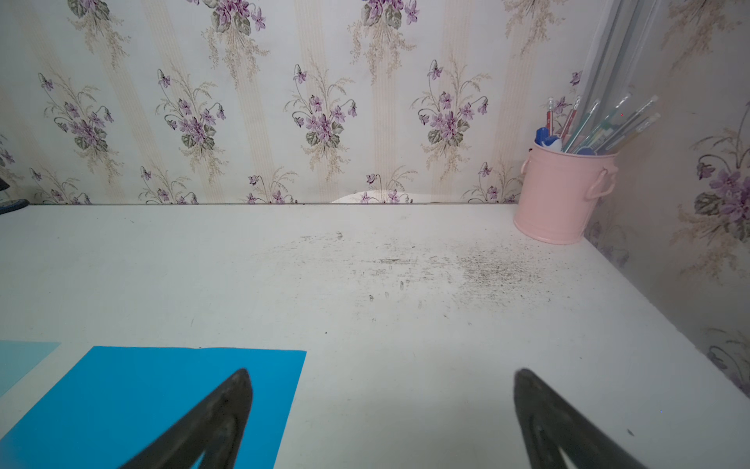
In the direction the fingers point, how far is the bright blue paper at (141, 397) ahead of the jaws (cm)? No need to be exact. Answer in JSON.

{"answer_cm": 7}

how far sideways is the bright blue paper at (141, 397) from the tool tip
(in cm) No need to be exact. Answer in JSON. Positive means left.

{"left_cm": 20}

